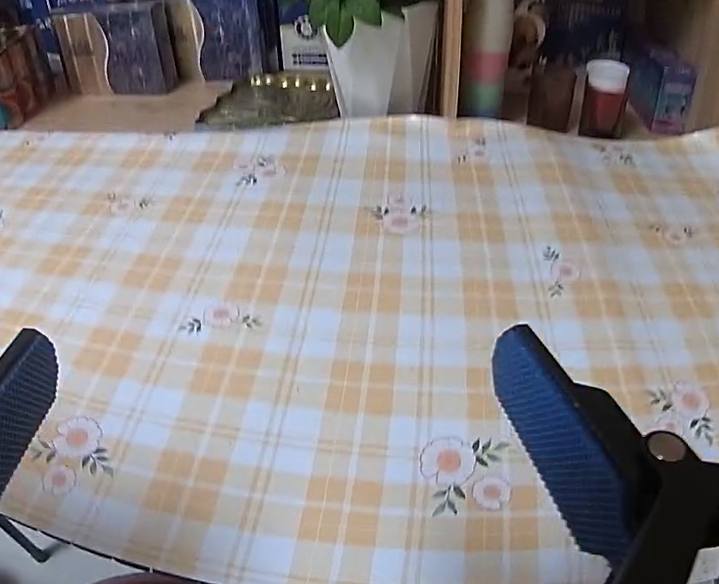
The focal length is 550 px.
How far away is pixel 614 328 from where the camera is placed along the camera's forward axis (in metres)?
0.455

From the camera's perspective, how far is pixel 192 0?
797mm

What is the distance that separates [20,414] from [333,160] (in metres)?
0.597

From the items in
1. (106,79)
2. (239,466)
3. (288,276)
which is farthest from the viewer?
(106,79)

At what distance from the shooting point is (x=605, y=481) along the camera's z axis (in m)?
0.077

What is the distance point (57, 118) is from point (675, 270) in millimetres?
970

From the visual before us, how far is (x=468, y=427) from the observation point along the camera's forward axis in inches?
15.41

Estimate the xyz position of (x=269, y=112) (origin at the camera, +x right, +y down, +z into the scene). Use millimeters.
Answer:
(-139, -280, 814)

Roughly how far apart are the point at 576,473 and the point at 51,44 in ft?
3.816

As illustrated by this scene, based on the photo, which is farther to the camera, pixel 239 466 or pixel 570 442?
pixel 239 466

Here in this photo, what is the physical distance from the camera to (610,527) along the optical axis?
74 millimetres

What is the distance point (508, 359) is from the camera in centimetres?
11.2

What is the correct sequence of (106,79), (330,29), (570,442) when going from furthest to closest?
(106,79), (330,29), (570,442)

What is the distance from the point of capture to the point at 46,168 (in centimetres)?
64.2

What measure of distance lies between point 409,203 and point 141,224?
293 mm

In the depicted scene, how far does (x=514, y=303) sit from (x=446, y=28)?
1.174ft

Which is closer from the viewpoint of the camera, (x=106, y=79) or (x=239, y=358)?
(x=239, y=358)

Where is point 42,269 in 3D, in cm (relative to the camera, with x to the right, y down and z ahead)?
(-32.6, -1.2, 50.0)

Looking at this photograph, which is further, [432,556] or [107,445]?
[107,445]

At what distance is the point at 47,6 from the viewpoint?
87.5cm

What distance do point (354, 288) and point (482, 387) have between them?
0.150m

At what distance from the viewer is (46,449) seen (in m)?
0.355

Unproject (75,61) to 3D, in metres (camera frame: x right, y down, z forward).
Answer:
(-0.525, -0.417, 0.852)
